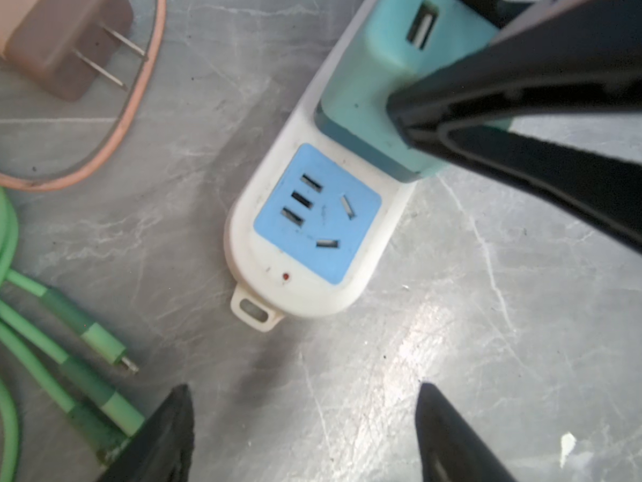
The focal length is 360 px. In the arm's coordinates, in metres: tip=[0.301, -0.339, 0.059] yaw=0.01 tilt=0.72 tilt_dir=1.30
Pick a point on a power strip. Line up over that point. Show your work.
Power strip: at (303, 282)
Spot straight below the gripper: (282, 367)
Gap right in the image ≈ 0.002 m
Gap up in the image ≈ 0.029 m
Image right, in the arm's axes = (cos(yaw), sin(yaw)) = (cos(0.01), sin(0.01)) = (1.000, 0.010)
Image up, in the arm's axes = (-sin(yaw), cos(yaw)) = (-0.010, 1.000)
Move = gap right * image right + gap up * image up = 0.002 * (1.000, 0.010) + 0.029 * (-0.010, 1.000) = (0.002, 0.029) m
Target = tip + move = (0.301, -0.339) + (0.002, 0.029) = (0.303, -0.310) m
Distance to move = sqrt(0.002^2 + 0.029^2) = 0.029 m
Lined up to begin with (within 0.02 m)? 0.029 >= 0.02, so no
